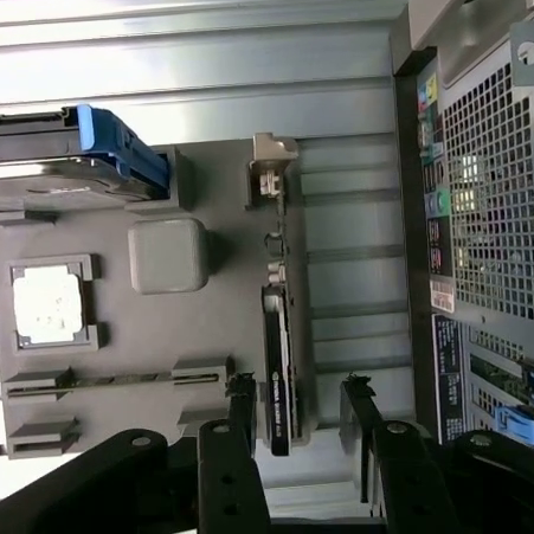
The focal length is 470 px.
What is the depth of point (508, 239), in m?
0.207
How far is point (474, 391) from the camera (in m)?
0.301
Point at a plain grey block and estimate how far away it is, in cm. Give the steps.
Pixel: (168, 249)
Edge pixels: (131, 258), (207, 253)
Size in the image = sqrt((207 - 131)**2 + (258 - 253)**2) = 76 px
Actual size ~ 3.0 cm
Depth = focal length * actual size / size in the image = 470 * 3.0 / 76 = 18.6 cm
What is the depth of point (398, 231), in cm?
32.3
